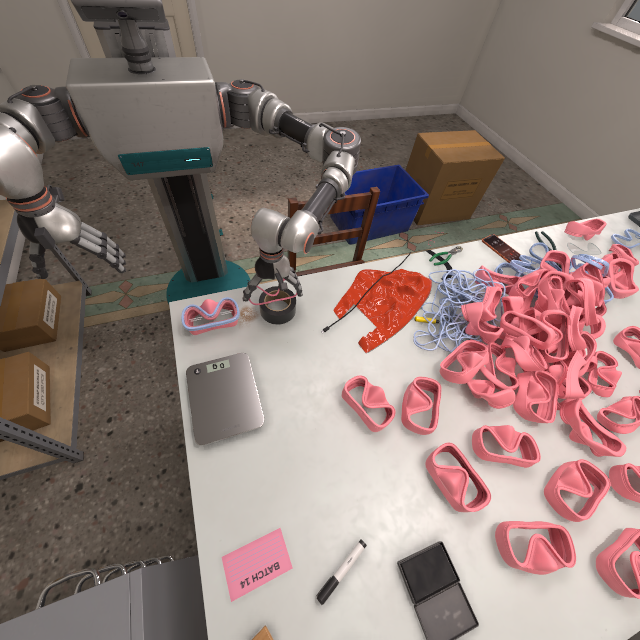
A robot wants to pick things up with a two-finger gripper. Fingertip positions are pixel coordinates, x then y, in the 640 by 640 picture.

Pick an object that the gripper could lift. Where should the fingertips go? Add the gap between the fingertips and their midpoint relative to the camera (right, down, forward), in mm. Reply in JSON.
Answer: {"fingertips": [[335, 561], [350, 580]], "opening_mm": 42, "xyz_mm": [47, 517, 648]}

